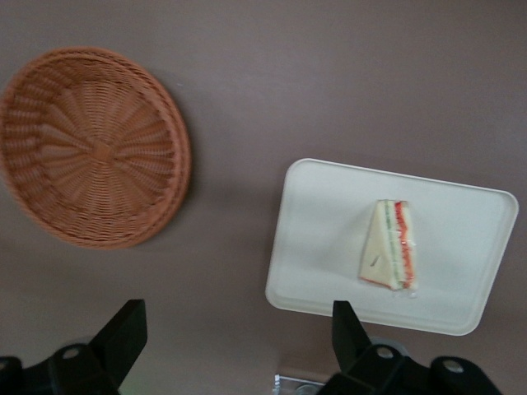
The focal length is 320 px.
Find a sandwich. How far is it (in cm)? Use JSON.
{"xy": [390, 243], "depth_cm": 48.2}
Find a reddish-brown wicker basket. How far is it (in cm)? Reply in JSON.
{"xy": [94, 149], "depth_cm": 50.2}
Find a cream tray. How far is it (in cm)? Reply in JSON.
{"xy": [321, 230], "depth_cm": 53.3}
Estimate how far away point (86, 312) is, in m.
0.582
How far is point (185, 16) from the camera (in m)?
0.469
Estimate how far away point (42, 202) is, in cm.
50.2
